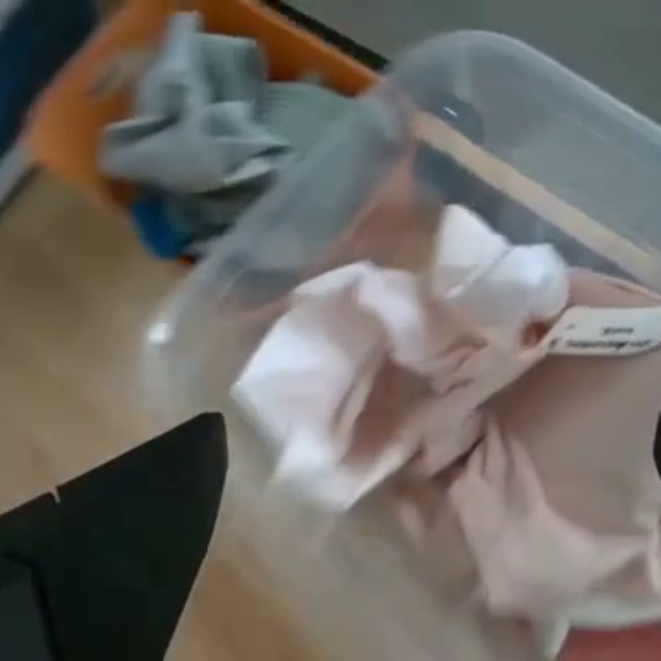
Please tell me the depth of the orange bin at x=76, y=111 as seen from the camera. In this image, the depth of the orange bin at x=76, y=111 is roughly 35.3 centimetres.
Wrist camera view: which way, up or down, to aim the gripper at the orange bin at x=76, y=111? In the wrist camera frame, the gripper points at the orange bin at x=76, y=111 by going up.
How far laterally do the gripper fingers have to travel to be aligned with the orange bin at x=76, y=111? Compared with the fingertips, the orange bin at x=76, y=111 sits off to the side by 20.3 centimetres to the left.
